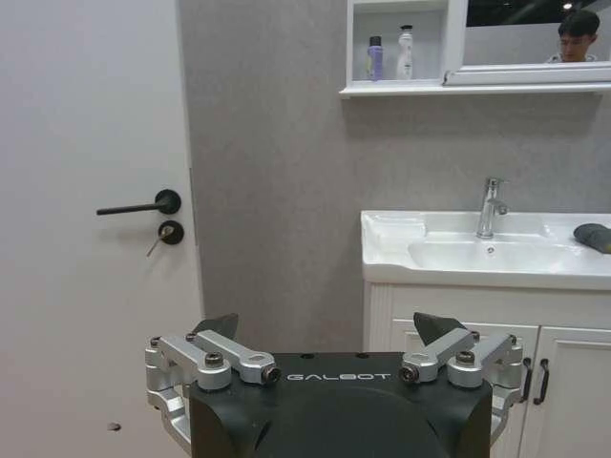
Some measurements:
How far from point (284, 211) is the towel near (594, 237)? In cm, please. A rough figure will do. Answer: 89 cm.
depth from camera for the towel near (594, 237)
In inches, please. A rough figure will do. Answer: 40 in.
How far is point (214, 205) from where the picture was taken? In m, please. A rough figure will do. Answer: 1.27 m.
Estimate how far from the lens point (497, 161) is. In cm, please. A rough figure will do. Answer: 113 cm.
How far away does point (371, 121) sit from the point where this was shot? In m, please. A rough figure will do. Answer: 1.14 m.
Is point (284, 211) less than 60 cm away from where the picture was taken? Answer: No.
